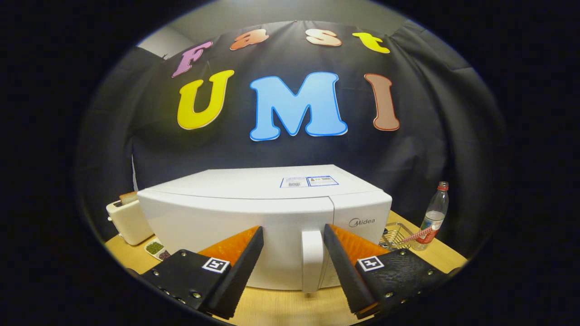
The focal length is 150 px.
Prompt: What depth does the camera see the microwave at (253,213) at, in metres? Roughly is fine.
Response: About 0.13m from the camera.

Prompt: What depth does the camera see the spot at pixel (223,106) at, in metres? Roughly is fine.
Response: About 0.47m from the camera.

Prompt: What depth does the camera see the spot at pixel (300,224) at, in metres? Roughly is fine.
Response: About 0.13m from the camera.

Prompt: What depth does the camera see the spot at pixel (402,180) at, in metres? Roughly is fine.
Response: About 0.49m from the camera.

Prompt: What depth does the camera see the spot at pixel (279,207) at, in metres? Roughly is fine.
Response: About 0.14m from the camera.

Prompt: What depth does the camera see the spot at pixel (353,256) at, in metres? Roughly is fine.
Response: About 0.08m from the camera.

